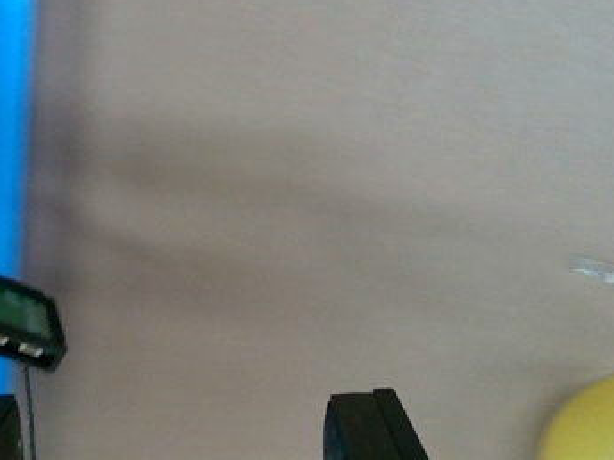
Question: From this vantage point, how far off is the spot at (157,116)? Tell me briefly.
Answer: Around 36.0 centimeters.

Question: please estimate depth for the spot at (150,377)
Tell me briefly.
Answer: Roughly 39.6 centimeters.

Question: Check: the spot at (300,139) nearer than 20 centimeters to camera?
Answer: no

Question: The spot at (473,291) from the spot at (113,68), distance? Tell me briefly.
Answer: Just about 22.4 centimeters.

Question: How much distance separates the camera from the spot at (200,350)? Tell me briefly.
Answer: That's 39.1 centimeters.

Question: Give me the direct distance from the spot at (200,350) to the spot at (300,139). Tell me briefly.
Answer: They're about 13.1 centimeters apart.

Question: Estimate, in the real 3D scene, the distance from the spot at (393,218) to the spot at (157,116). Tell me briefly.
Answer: It comes to 13.5 centimeters.

